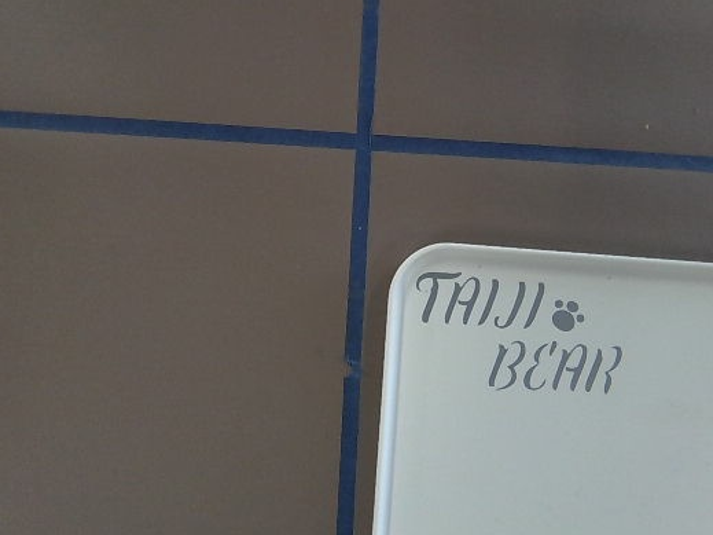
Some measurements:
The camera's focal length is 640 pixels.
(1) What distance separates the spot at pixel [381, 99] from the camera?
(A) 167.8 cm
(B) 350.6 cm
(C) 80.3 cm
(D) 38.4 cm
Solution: (D)
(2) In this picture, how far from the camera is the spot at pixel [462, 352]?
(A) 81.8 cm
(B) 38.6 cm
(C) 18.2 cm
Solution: (B)
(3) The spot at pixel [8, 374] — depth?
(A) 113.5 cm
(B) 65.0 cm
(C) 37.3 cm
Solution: (C)
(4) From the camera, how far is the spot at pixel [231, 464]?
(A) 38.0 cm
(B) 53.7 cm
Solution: (A)
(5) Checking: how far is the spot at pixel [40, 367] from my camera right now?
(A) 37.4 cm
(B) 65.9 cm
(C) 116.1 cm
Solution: (A)
